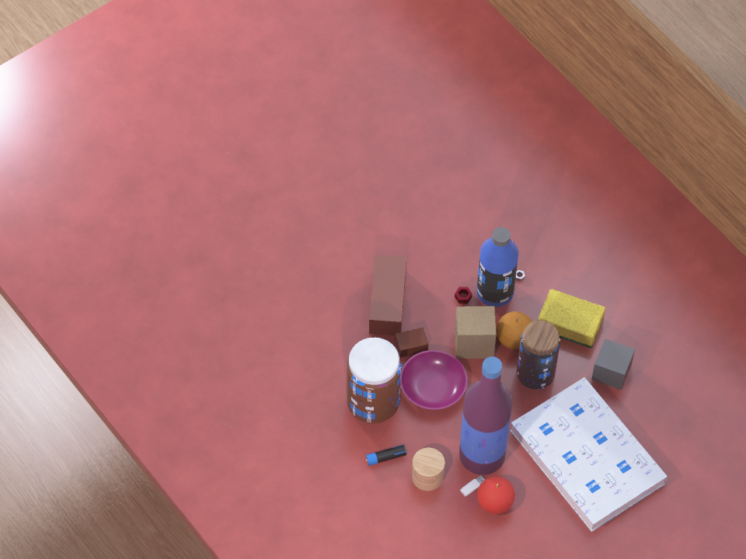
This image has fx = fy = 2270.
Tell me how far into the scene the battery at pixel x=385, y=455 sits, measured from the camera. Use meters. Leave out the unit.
3.70
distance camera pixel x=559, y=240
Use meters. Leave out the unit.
3.94
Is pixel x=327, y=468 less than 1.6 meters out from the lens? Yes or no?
No
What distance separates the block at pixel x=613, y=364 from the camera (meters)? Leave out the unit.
3.75
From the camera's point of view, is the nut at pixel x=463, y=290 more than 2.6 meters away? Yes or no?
Yes
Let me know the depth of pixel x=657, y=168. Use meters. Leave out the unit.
4.02
